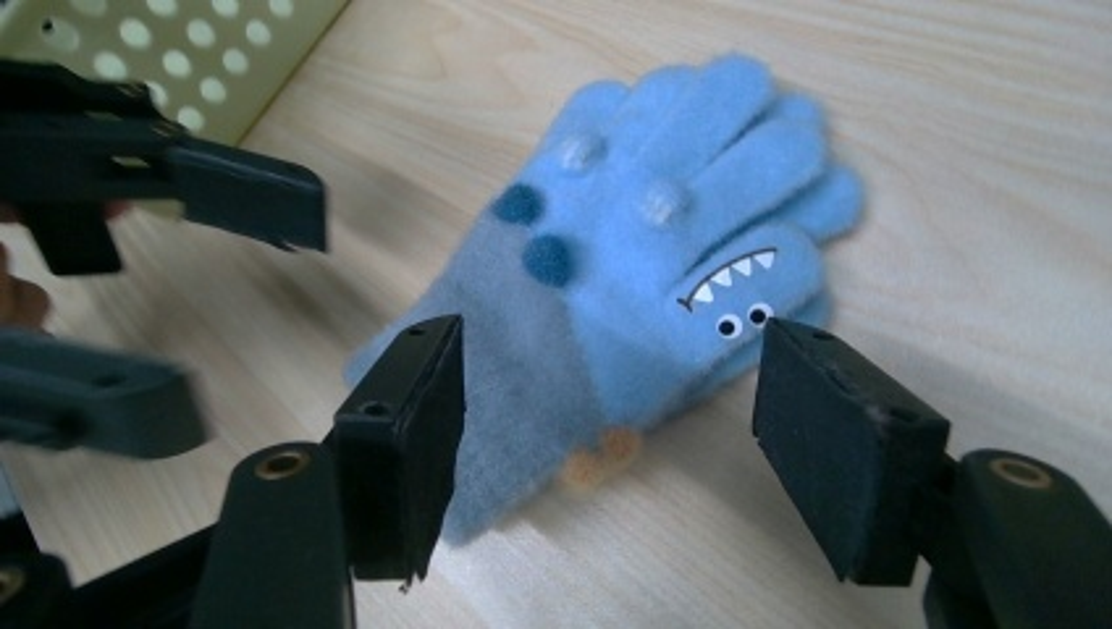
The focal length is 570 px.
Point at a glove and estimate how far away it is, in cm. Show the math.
Position in the image: (643, 263)
Opposite edges: (522, 171), (686, 405)
Apparent size = sqrt((686 - 522)^2 + (405 - 171)^2) = 286 px
Physical size ≈ 7.4 cm
Depth = focal length * physical size / apparent size = 570 * 7.4 / 286 = 14.7 cm
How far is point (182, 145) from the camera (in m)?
0.151
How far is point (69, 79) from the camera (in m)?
0.161
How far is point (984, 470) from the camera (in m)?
0.063
